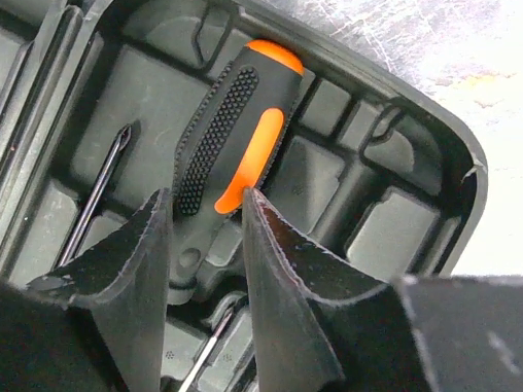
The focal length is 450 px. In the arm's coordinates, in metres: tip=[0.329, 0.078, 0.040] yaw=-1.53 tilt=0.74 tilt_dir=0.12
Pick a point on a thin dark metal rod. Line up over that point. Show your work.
Thin dark metal rod: pixel (78, 229)
Going straight down, the gripper lands at: (208, 197)
Offset right in the image ≈ -0.049 m
Offset up in the image ≈ -0.016 m
Image right, in the arm's axes = (cos(yaw), sin(yaw)) = (cos(-1.53), sin(-1.53)) = (0.041, -0.999)
Image up, in the arm's axes = (-sin(yaw), cos(yaw)) = (0.999, 0.041)
Move = offset right × image right + offset up × image up = -0.049 × (0.041, -0.999) + (-0.016) × (0.999, 0.041) = (-0.018, 0.048) m
Target = tip + move = (0.329, 0.078) + (-0.018, 0.048) = (0.311, 0.126) m
Distance to move = √((-0.018)² + 0.048²) = 0.051 m
Already lined up (within 0.02 m)? 0.051 ≥ 0.02, so no
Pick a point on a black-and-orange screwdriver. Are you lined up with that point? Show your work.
Black-and-orange screwdriver: pixel (234, 134)
Going straight down, the gripper lands at: (208, 197)
Offset right in the image ≈ 0.009 m
Offset up in the image ≈ 0.022 m
Image right, in the arm's axes = (cos(yaw), sin(yaw)) = (cos(-1.53), sin(-1.53)) = (0.041, -0.999)
Image up, in the arm's axes = (-sin(yaw), cos(yaw)) = (0.999, 0.041)
Move = offset right × image right + offset up × image up = 0.009 × (0.041, -0.999) + 0.022 × (0.999, 0.041) = (0.022, -0.008) m
Target = tip + move = (0.329, 0.078) + (0.022, -0.008) = (0.351, 0.070) m
Distance to move = √(0.022² + (-0.008)²) = 0.023 m
Lined up (within 0.02 m)? 0.023 ≥ 0.02, so no
